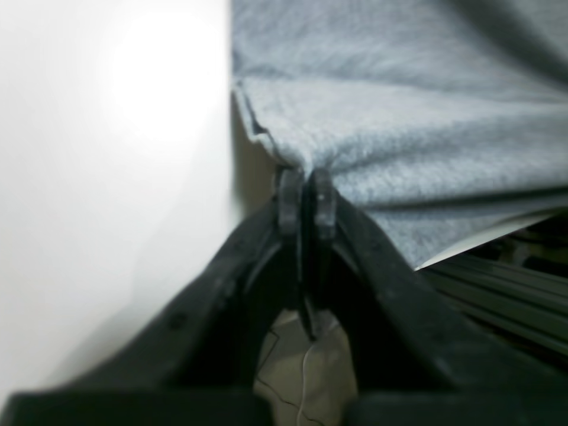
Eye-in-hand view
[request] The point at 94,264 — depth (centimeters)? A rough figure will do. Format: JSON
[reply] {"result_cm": 17}
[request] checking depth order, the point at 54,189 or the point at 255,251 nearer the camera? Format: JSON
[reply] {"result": "point at 255,251"}
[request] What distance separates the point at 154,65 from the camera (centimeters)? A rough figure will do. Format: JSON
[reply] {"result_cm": 17}
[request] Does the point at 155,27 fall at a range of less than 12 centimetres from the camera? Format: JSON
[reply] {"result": false}
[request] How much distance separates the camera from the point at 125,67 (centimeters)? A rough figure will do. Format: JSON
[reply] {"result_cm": 17}
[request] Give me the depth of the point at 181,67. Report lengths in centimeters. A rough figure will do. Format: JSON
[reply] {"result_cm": 18}
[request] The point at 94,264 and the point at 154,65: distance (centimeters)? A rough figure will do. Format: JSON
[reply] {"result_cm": 11}
